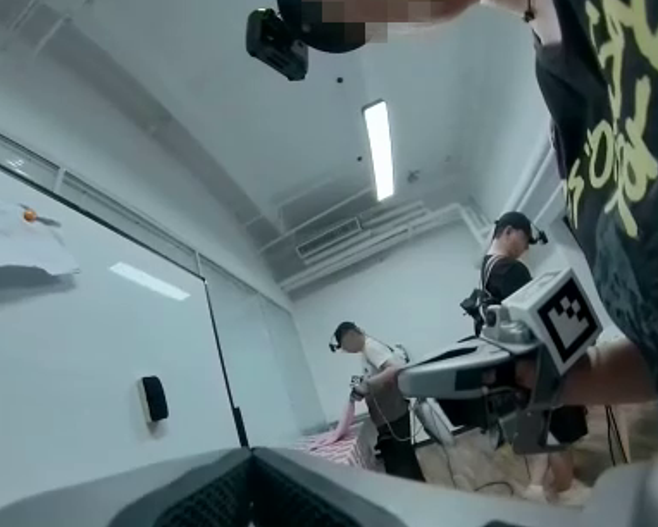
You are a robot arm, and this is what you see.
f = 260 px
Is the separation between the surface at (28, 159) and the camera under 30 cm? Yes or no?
No
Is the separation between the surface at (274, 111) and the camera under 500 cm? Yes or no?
Yes
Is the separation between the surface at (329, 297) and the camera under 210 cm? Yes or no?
No
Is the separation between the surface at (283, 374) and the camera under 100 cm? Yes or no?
No
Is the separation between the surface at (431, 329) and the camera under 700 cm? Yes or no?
Yes
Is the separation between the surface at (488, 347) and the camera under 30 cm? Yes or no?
Yes
